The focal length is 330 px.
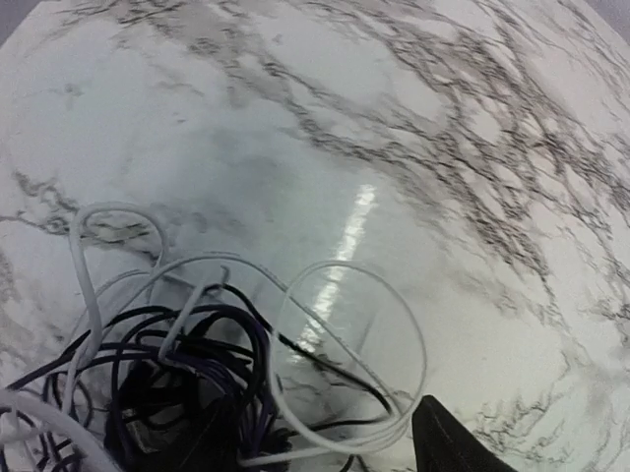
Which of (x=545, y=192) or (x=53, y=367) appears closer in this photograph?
(x=53, y=367)

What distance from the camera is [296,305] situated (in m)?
0.130

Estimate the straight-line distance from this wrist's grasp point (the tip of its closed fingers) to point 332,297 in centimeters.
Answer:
5.1

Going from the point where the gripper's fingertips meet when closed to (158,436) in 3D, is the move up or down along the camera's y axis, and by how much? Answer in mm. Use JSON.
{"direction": "down", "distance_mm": 26}

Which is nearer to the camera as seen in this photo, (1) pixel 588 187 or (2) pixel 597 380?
(2) pixel 597 380

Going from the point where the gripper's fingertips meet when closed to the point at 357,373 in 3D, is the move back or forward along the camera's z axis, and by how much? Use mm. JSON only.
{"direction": "forward", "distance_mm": 37}

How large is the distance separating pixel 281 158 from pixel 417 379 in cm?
11.3

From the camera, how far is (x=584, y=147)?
187 millimetres

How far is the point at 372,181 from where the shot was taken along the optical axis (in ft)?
0.474

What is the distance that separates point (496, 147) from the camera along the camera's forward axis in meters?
0.164

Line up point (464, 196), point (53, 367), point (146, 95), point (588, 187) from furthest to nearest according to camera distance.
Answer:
1. point (588, 187)
2. point (464, 196)
3. point (146, 95)
4. point (53, 367)

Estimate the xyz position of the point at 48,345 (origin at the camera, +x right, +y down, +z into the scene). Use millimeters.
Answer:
(-117, 44, 105)

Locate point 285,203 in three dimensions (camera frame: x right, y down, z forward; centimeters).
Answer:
(-1.4, -1.6, 13.5)

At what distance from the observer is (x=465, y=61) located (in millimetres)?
171

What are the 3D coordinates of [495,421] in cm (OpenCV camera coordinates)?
(9.1, 9.3, 13.9)

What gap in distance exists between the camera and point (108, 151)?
12.3cm

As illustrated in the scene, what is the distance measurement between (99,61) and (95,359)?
14.4cm

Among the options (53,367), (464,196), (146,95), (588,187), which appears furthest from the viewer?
(588,187)

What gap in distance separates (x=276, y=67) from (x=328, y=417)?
0.160 meters

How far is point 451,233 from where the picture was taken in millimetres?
149

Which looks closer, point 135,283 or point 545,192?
point 135,283

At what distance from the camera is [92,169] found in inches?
4.73

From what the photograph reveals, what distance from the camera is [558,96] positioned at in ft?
0.622

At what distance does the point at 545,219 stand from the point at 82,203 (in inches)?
9.44

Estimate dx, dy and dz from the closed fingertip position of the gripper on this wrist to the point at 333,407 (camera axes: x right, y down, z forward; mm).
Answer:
(4, 15, 33)

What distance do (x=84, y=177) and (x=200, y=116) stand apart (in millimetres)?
59

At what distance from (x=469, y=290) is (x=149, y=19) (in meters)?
0.218
